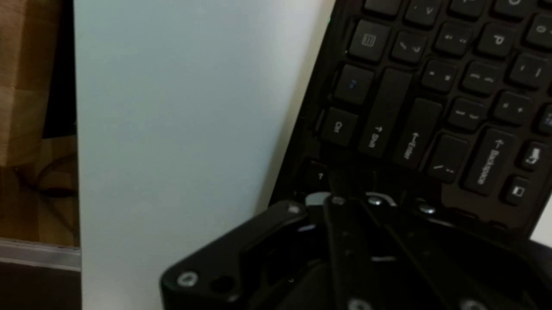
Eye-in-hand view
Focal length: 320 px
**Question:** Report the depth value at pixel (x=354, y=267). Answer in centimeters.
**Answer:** Approximately 8.2 cm.

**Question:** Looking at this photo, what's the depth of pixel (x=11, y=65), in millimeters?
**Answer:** That's 213 mm.

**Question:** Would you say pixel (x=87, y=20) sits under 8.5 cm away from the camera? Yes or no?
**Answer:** no

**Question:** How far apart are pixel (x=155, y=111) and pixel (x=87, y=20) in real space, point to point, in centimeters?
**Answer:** Best guess: 7.1 cm.

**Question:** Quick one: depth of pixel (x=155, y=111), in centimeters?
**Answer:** About 20.2 cm from the camera.

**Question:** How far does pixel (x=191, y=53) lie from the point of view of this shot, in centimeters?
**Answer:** I'd say 19.4 cm.

